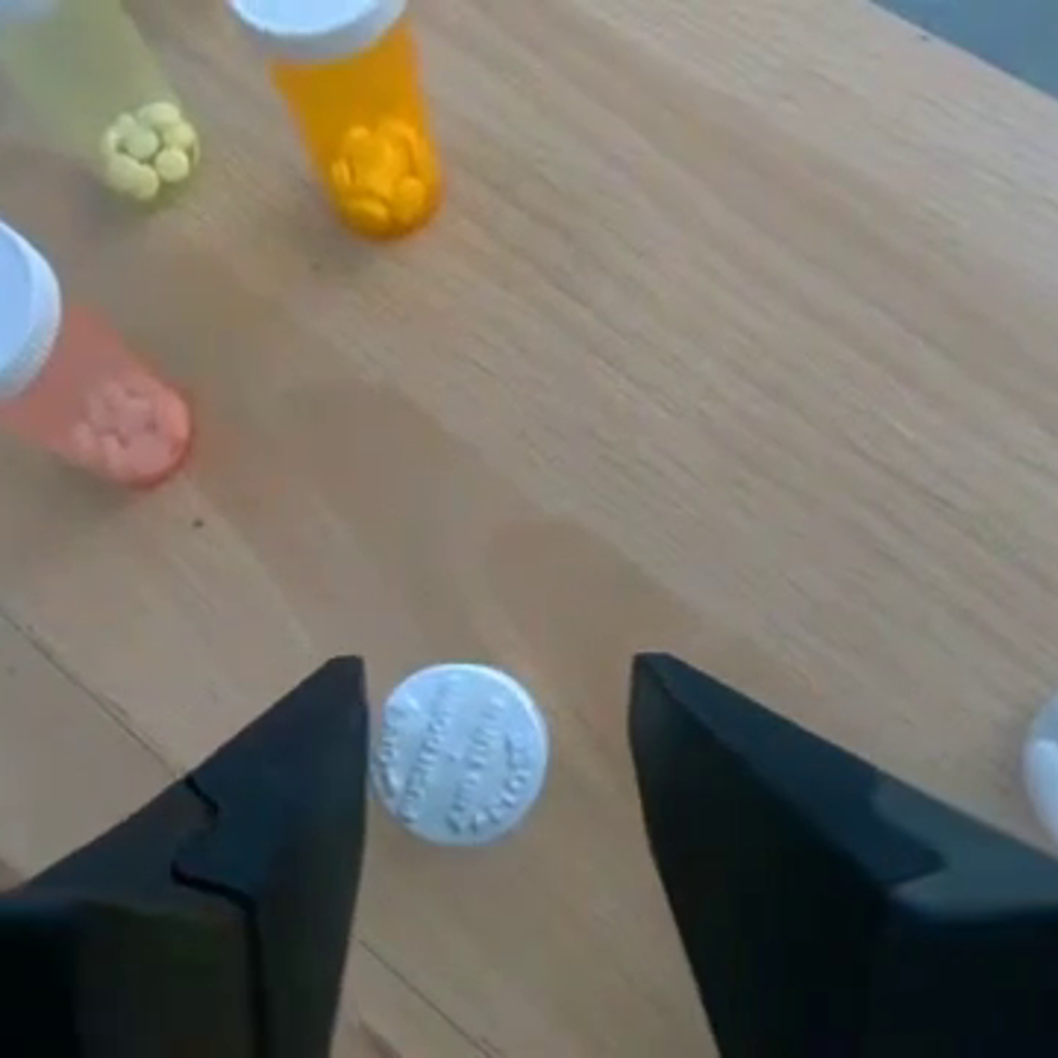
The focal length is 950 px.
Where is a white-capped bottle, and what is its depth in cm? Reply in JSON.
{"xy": [459, 753], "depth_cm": 10.2}
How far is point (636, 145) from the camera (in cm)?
18.7
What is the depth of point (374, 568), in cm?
17.7
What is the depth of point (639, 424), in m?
0.18
